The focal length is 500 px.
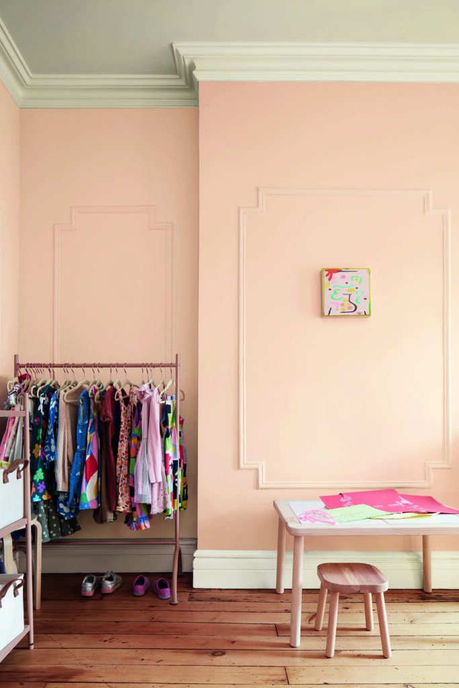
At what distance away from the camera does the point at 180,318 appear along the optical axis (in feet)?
11.2

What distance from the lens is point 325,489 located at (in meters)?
3.10

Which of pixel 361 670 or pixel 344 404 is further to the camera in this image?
pixel 344 404

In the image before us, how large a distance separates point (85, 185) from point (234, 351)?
5.11ft

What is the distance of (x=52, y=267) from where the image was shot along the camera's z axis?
342cm

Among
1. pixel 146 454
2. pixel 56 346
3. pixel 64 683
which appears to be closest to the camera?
pixel 64 683

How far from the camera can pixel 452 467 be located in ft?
10.3

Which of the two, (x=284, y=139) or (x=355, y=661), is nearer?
(x=355, y=661)

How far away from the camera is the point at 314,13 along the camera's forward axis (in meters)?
2.79

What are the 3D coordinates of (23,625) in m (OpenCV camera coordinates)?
(-0.94, 1.29, 2.30)

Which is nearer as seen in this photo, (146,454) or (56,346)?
(146,454)

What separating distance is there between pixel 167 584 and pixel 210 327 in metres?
1.54

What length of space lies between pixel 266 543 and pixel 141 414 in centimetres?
111

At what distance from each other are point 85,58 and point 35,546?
9.98 ft

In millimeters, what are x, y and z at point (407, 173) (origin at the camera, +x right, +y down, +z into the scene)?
(1132, -1088, 3201)

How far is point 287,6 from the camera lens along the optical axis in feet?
8.98

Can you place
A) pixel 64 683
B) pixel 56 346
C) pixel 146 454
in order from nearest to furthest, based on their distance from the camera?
pixel 64 683 < pixel 146 454 < pixel 56 346

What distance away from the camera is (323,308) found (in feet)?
10.3

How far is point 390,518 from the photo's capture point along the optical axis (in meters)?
2.54

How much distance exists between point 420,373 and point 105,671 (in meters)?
2.35

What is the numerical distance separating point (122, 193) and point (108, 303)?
757 millimetres

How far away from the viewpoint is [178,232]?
11.3ft

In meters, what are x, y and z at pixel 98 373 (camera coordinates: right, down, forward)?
(-0.87, 0.20, 3.36)
